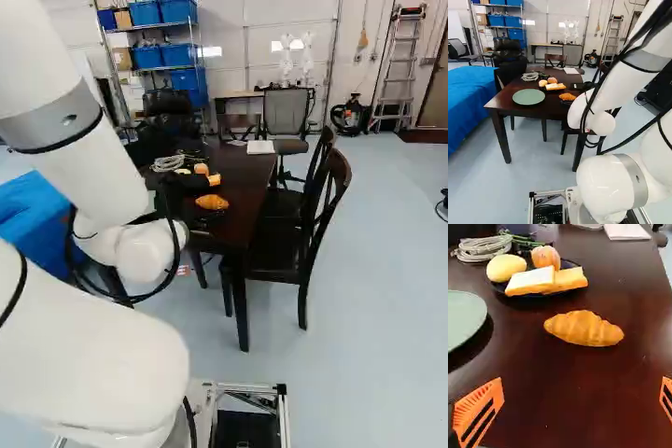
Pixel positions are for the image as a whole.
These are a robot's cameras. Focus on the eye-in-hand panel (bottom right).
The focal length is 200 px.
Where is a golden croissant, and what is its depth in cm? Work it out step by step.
Pixel: (584, 329)
Edges: (545, 323), (623, 332)
Apparent span = √((623 − 545)² + (332 − 323)²) = 79 px
Actual span ≈ 13.9 cm
Depth = focal length × actual span ÷ apparent span = 200 × 13.9 ÷ 79 = 35.2 cm
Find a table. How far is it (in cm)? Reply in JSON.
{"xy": [580, 424], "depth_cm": 24.0}
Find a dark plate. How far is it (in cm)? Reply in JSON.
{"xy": [528, 299], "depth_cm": 46.2}
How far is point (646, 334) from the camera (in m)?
0.369
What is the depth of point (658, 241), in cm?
156.5
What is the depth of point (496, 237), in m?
0.714
